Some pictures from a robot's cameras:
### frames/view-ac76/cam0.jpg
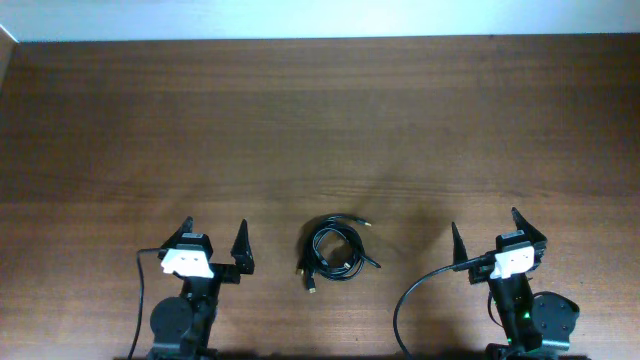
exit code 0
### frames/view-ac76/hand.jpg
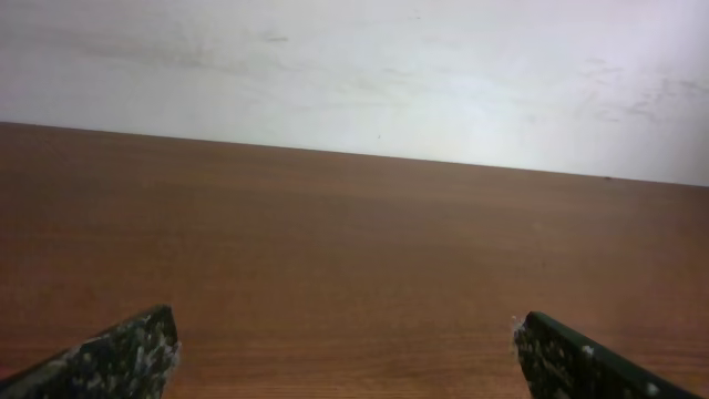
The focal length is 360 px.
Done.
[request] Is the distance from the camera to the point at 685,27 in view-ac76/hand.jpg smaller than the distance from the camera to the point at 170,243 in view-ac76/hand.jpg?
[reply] nope
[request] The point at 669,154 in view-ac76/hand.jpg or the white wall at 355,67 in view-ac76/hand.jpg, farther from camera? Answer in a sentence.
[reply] The point at 669,154 in view-ac76/hand.jpg is further.
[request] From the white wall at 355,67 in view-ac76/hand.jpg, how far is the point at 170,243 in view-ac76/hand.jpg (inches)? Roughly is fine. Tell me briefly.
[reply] 15 in
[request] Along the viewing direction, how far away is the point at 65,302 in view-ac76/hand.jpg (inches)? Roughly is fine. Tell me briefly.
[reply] Roughly 11 in.
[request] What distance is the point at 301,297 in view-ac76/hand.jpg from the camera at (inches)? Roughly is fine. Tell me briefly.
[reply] Roughly 13 in from the viewpoint.
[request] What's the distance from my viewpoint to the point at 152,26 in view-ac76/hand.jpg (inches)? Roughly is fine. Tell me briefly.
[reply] About 20 in from the camera.
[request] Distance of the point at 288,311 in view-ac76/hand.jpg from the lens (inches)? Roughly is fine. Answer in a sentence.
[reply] It's 12 in away.
